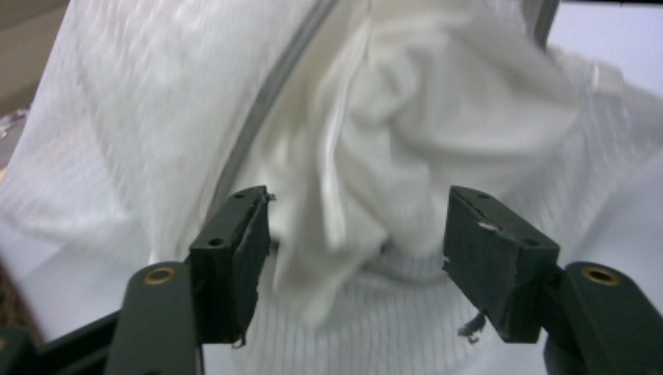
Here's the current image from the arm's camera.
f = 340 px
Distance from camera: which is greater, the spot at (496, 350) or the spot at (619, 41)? The spot at (619, 41).
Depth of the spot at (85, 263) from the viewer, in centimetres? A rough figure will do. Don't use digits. Twenty-four centimetres.
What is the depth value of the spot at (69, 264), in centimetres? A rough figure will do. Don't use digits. Twenty-four centimetres.
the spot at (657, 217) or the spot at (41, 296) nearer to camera The spot at (657, 217).
